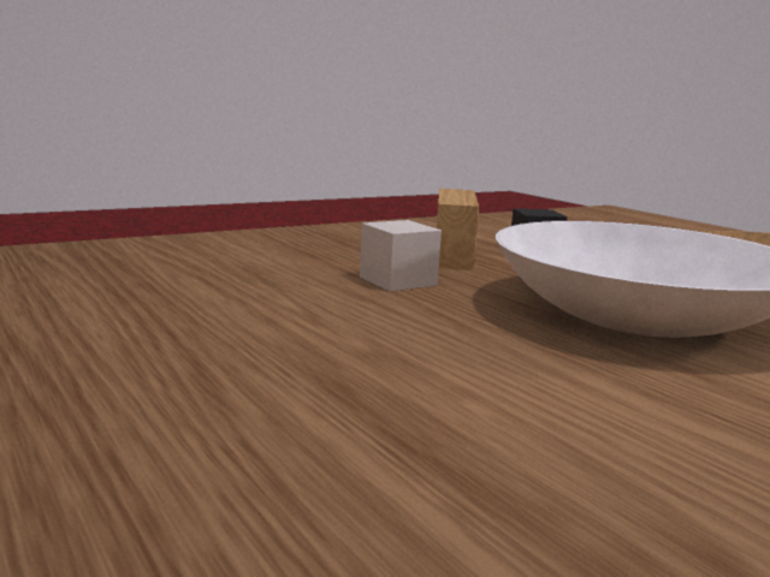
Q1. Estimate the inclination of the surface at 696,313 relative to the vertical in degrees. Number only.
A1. 41

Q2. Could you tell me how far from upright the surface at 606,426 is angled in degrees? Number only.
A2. 90

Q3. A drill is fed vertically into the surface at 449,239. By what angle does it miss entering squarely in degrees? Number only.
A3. 90

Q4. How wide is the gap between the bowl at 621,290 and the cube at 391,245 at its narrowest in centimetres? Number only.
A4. 4

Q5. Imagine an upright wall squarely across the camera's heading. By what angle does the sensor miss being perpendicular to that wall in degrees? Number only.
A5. 75

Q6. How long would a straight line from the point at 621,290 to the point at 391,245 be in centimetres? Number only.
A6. 16

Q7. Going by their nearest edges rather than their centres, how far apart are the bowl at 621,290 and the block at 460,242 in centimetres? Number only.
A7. 4

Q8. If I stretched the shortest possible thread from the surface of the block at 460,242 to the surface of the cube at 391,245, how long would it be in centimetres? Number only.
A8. 3

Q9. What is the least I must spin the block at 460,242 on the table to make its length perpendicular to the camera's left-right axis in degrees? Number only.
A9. 4

